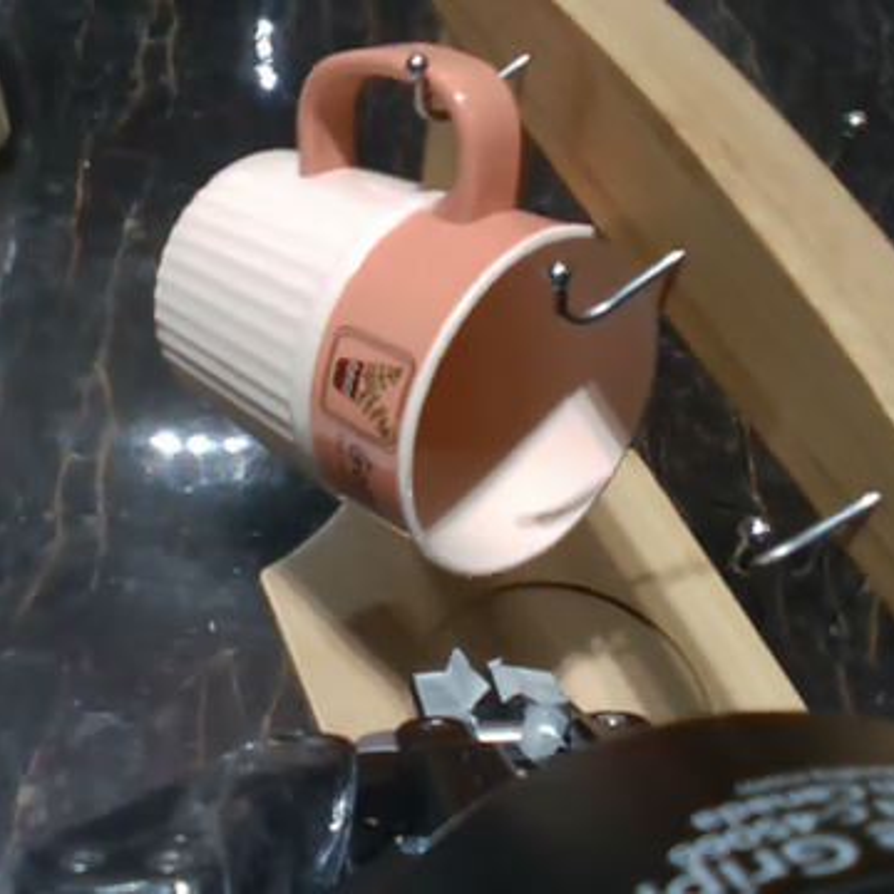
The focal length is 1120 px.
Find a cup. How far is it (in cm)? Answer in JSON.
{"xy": [386, 336], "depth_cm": 23.5}
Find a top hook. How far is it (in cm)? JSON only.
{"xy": [418, 70], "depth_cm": 23.2}
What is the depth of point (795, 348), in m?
0.189
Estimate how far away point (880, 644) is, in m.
0.388
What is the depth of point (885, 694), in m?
0.377
